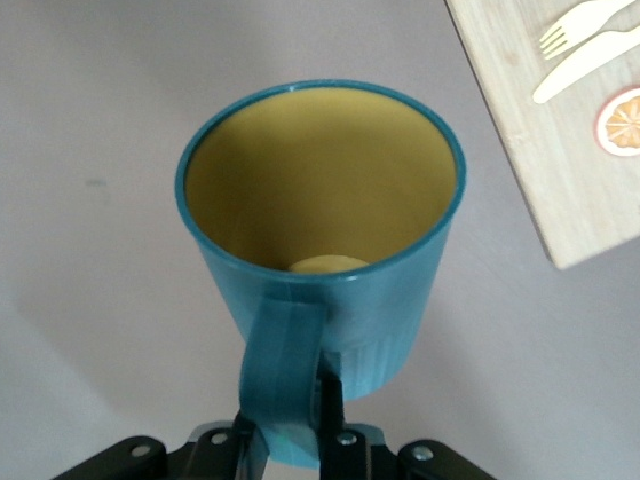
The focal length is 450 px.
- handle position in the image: (282, 370)
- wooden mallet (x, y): not found
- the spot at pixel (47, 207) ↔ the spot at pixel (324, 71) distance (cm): 31
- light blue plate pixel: not in this picture
